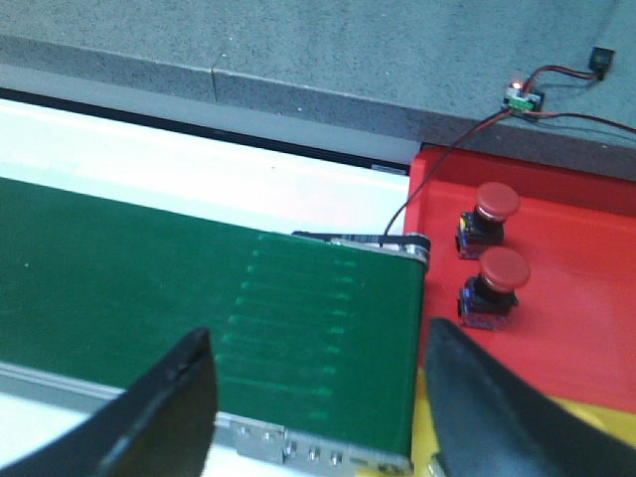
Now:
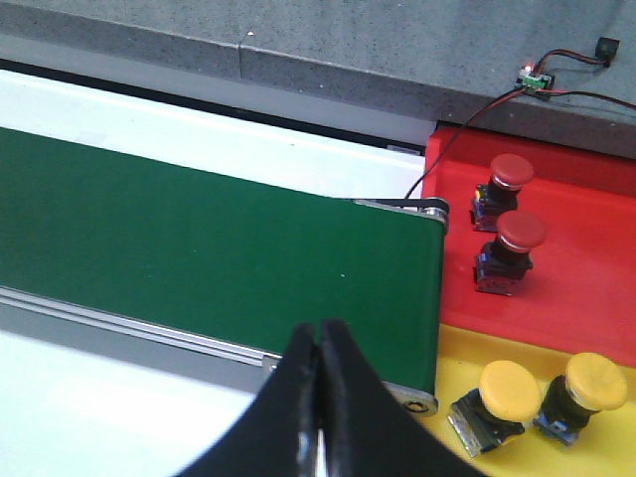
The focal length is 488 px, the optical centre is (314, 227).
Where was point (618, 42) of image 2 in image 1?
[613, 52]
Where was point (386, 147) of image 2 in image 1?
[370, 167]
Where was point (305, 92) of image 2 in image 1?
[283, 115]
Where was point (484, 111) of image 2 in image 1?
[469, 135]
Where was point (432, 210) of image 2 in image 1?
[413, 248]
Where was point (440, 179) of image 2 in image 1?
[425, 203]
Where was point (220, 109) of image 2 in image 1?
[199, 131]
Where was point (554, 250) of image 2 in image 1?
[544, 279]
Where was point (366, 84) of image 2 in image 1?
[345, 107]
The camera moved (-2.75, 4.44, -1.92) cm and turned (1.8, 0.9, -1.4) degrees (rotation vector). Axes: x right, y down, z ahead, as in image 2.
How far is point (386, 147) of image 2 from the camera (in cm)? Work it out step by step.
In image 1: (370, 167)
Lens distortion: small
Without the rotation = (370, 167) rotated by (-1.8, -0.9, 1.4) degrees = (363, 184)
Disparity in y = 184 - 147 = 37 px
Pixels from centre = 184 - 227 = -43 px
Depth = (focal length * move down - pixels from centre * move ahead) / disparity = (488 * 4.44 - (-43) * (-1.92)) / 37 = (2166.72 - 82.56) / 37 = 2084.16 / 37 = 56.3 cm
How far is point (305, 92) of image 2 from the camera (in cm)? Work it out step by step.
In image 1: (283, 115)
Lens distortion: small
Without the rotation = (283, 115) rotated by (-1.8, -0.9, 1.4) degrees = (278, 130)
Disparity in y = 130 - 92 = 38 px
Pixels from centre = 130 - 227 = -97 px
Depth = (focal length * move down - pixels from centre * move ahead) / disparity = (488 * 4.44 - (-97) * (-1.92)) / 38 = (2166.72 - 186.24) / 38 = 1980.48 / 38 = 52.1 cm
